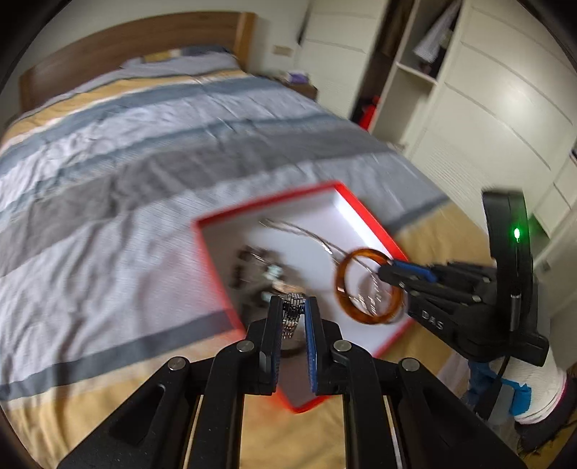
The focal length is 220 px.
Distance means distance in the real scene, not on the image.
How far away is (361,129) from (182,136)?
52.5 centimetres

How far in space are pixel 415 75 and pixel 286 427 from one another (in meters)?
1.849

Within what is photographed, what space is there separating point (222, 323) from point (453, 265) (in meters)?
0.233

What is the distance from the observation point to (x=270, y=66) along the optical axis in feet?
4.719

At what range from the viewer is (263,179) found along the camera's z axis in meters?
0.336

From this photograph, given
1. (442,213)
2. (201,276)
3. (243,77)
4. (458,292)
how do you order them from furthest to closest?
(243,77) > (442,213) > (201,276) > (458,292)

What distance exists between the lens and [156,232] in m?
0.240

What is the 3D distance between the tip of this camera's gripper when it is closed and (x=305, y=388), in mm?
107

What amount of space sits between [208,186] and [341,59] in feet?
5.157

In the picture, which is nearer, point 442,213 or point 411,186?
point 442,213

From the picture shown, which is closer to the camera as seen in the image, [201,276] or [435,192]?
[201,276]

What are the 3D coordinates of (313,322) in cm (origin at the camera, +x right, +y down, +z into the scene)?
(0.9, 3.4, 9.5)

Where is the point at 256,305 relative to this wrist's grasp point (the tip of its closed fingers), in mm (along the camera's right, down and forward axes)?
(-36, 24, 81)

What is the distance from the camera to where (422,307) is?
0.134 m

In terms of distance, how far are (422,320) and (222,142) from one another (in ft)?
1.464

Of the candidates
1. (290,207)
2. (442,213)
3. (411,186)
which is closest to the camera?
(290,207)

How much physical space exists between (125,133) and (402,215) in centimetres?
66.8

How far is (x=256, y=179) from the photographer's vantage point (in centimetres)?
33.4

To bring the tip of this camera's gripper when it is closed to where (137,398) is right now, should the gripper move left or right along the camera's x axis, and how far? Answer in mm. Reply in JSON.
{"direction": "left", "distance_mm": 48}

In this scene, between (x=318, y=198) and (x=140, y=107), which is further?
(x=140, y=107)

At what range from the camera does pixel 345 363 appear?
7.0 cm

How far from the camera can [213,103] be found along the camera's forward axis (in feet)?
1.883

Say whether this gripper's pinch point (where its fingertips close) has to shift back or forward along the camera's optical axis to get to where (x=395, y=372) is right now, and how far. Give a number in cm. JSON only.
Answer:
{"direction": "back", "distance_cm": 6.4}

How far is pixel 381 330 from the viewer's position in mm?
225

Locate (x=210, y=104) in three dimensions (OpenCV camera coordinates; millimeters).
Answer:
(-262, -445, 563)

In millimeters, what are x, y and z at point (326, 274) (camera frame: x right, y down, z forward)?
(38, 33, 255)

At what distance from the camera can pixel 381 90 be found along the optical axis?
129.0 cm
